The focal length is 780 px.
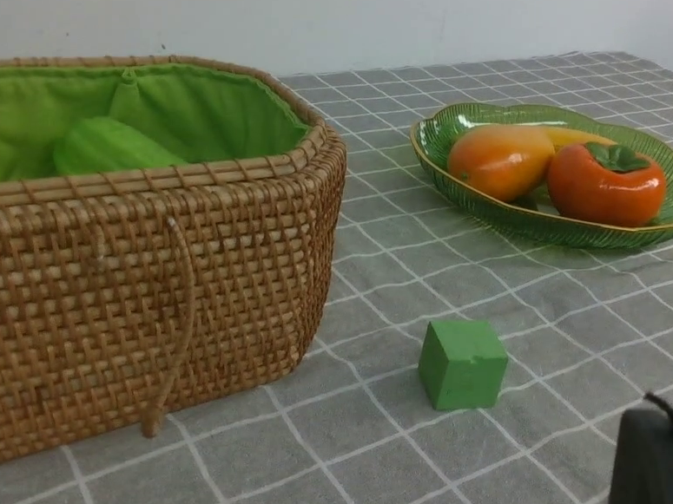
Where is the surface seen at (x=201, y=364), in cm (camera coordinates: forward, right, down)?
(38.2, -6.5, 5.5)

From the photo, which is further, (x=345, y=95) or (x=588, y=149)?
(x=345, y=95)

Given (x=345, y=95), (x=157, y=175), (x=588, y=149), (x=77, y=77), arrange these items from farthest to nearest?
(x=345, y=95) → (x=588, y=149) → (x=77, y=77) → (x=157, y=175)

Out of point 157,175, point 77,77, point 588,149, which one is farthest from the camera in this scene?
point 588,149

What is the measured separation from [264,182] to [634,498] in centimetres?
27.3

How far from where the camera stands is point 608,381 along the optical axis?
1.517ft

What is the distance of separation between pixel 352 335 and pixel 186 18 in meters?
0.443

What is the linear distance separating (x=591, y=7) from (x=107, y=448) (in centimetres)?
92.5

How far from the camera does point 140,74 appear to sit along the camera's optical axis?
45.4 cm

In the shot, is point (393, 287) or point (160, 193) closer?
point (160, 193)

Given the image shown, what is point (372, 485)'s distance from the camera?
0.368 meters

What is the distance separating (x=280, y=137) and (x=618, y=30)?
0.838 metres

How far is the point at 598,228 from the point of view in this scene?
546 mm

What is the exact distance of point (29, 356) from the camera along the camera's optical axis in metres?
0.333

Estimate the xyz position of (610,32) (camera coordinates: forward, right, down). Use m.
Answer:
(1.102, 0.389, -0.312)

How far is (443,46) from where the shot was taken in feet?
3.138

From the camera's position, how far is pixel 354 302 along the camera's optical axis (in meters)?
0.503

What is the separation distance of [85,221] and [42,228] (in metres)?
0.016

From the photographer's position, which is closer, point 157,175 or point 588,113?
point 157,175

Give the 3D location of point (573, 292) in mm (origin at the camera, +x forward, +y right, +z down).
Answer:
(542, 166, 29)

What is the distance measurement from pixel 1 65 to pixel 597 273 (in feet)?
1.340

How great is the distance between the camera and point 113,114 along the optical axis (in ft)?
1.503

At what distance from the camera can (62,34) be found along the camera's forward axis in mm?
730
